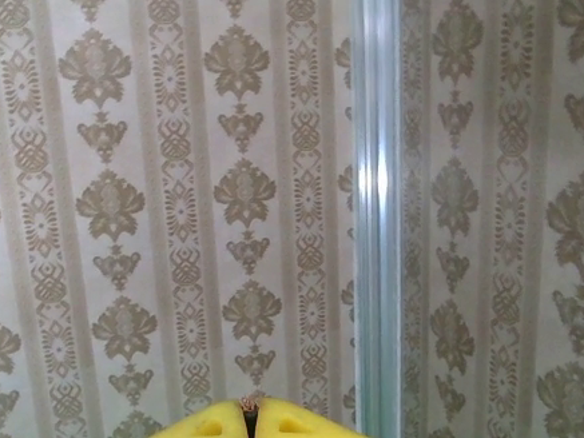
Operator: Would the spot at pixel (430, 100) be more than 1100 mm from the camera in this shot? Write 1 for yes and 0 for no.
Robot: 0
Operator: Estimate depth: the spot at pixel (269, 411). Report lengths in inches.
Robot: 3.3 in.
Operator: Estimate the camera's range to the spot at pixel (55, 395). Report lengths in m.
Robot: I'd say 0.532 m.
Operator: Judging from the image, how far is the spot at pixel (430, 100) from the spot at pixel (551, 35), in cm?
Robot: My estimate is 14.4 cm.
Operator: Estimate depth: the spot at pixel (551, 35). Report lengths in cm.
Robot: The depth is 36.8 cm.
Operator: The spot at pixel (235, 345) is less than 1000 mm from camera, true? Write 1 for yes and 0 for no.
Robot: 1
